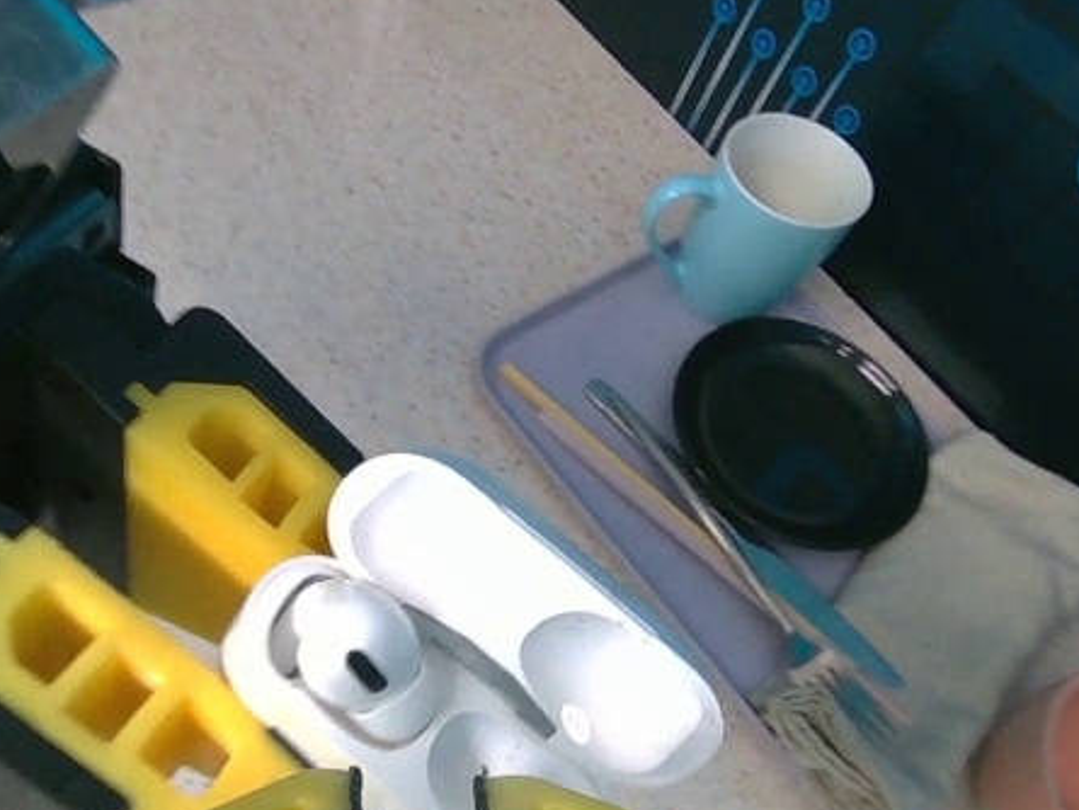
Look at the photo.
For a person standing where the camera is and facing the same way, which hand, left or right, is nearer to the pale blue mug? right
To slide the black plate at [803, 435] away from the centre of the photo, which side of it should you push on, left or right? left
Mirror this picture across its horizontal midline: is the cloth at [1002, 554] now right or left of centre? right
